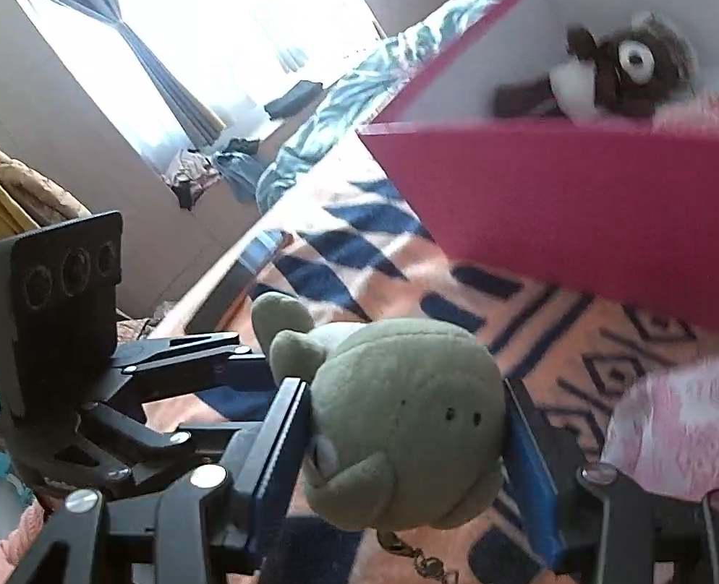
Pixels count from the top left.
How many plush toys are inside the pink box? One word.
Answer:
One
Give me the range from the camera to the pink cloth at (678, 431). Answer in a sentence.
Answer:
The z-distance from the camera to the pink cloth at (678, 431) is 97 mm.
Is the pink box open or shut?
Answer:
The pink box is open.
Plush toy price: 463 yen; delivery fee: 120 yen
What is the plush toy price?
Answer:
463 yen
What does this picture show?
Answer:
A gripper holds a green plush toy above a patterned orange and blue blanket, with a pink box holding a brown stuffed toy nearby.
Need depth of the green plush at (410, 424) from the camera. Answer in a sentence.
Answer:
The picture puts the green plush at (410, 424) at a depth of 95 mm.
